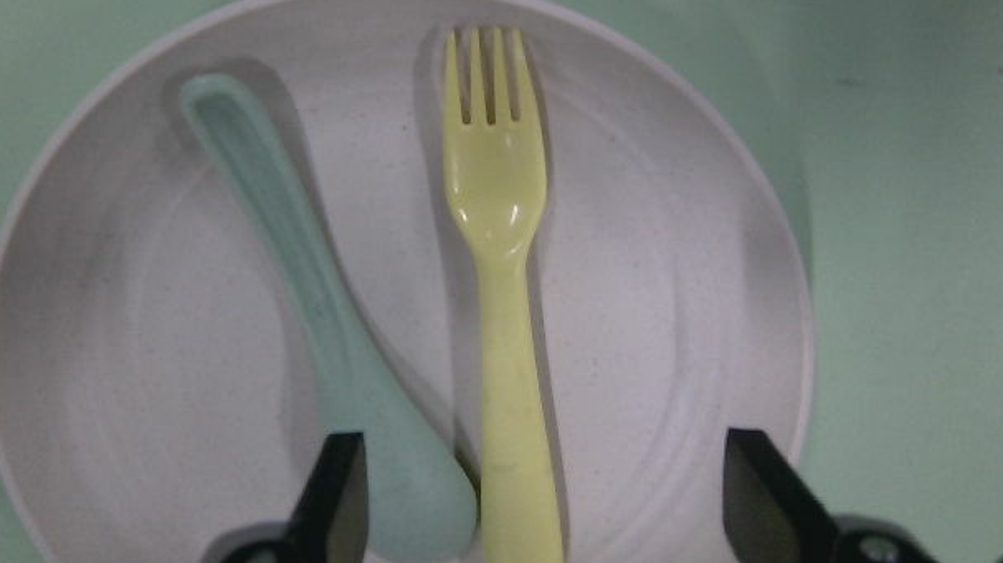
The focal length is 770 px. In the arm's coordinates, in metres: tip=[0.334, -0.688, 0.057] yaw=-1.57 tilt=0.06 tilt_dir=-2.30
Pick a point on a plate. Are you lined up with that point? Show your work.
Plate: pixel (149, 410)
Going straight down, the gripper lands at: (525, 389)
Gap right in the picture ≈ -0.101 m
Gap up in the picture ≈ -0.006 m
Picture right, in the arm's axes = (cos(yaw), sin(yaw)) = (cos(-1.57), sin(-1.57)) = (0.001, -1.000)
Picture up, in the arm's axes = (-sin(yaw), cos(yaw)) = (1.000, 0.001)
Move = gap right × picture right + gap up × picture up = -0.101 × (0.001, -1.000) + (-0.006) × (1.000, 0.001) = (-0.006, 0.101) m
Target = tip + move = (0.334, -0.688) + (-0.006, 0.101) = (0.328, -0.587) m
Length of the move = √((-0.006)² + 0.101²) = 0.101 m
Lined up (within 0.02 m)? 0.101 ≥ 0.02, so no
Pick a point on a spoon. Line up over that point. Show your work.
Spoon: pixel (422, 494)
Going straight down, the gripper lands at: (525, 389)
Gap right in the picture ≈ -0.029 m
Gap up in the picture ≈ -0.035 m
Picture right, in the arm's axes = (cos(yaw), sin(yaw)) = (cos(-1.57), sin(-1.57)) = (0.001, -1.000)
Picture up, in the arm's axes = (-sin(yaw), cos(yaw)) = (1.000, 0.001)
Move = gap right × picture right + gap up × picture up = -0.029 × (0.001, -1.000) + (-0.035) × (1.000, 0.001) = (-0.035, 0.029) m
Target = tip + move = (0.334, -0.688) + (-0.035, 0.029) = (0.299, -0.659) m
Length of the move = √((-0.035)² + 0.029²) = 0.045 m
Lined up already (within 0.02 m)? 0.045 ≥ 0.02, so no
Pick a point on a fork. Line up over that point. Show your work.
Fork: pixel (491, 137)
Going straight down, the gripper lands at: (525, 389)
Gap right in the picture ≈ -0.008 m
Gap up in the picture ≈ 0.066 m
Picture right, in the arm's axes = (cos(yaw), sin(yaw)) = (cos(-1.57), sin(-1.57)) = (0.001, -1.000)
Picture up, in the arm's axes = (-sin(yaw), cos(yaw)) = (1.000, 0.001)
Move = gap right × picture right + gap up × picture up = -0.008 × (0.001, -1.000) + 0.066 × (1.000, 0.001) = (0.066, 0.008) m
Target = tip + move = (0.334, -0.688) + (0.066, 0.008) = (0.400, -0.680) m
Length of the move = √(0.066² + 0.008²) = 0.066 m
Lined up already (within 0.02 m)? 0.066 ≥ 0.02, so no
